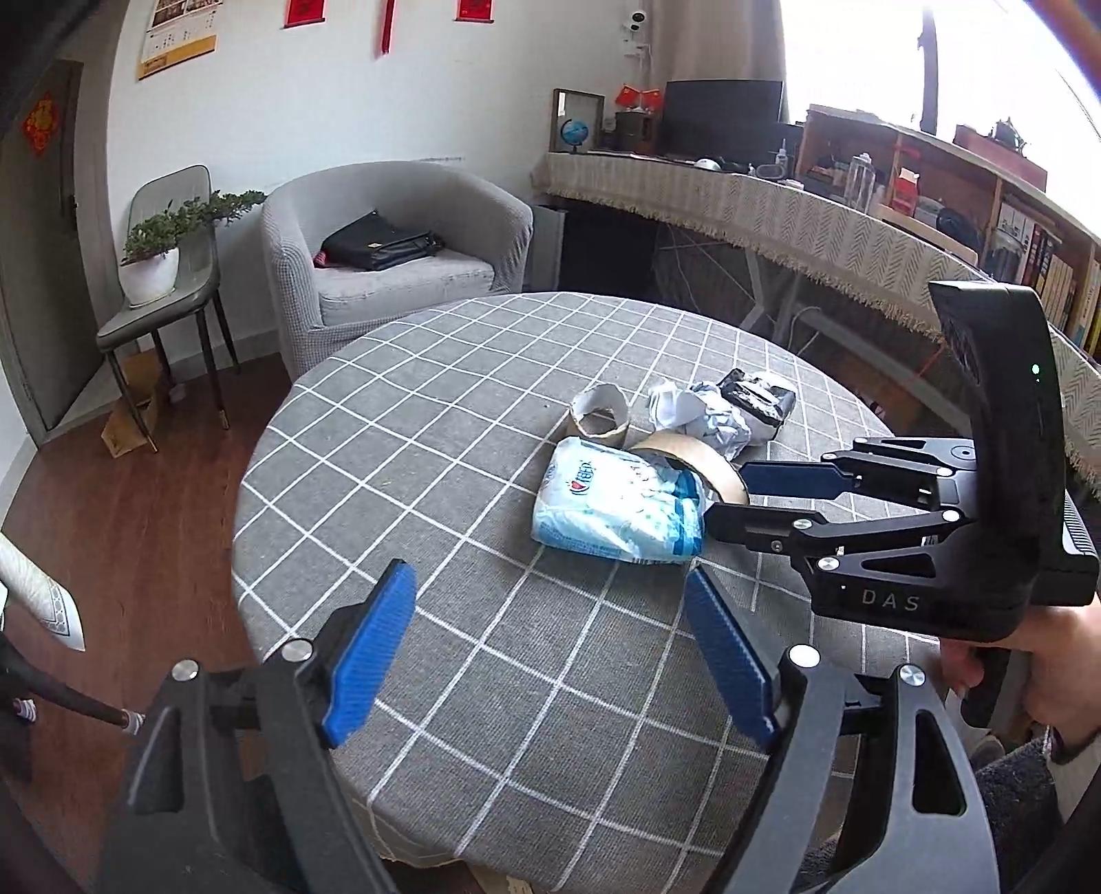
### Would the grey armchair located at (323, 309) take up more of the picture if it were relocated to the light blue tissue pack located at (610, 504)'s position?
yes

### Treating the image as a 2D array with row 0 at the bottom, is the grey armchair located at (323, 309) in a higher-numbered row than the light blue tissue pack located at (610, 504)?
yes

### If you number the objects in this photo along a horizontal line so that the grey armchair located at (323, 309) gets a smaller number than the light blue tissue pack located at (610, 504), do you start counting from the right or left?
left

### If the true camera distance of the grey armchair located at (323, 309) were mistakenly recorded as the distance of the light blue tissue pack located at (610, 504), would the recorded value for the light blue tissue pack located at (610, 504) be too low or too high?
too high

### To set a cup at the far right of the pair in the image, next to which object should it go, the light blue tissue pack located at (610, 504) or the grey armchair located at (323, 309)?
the light blue tissue pack

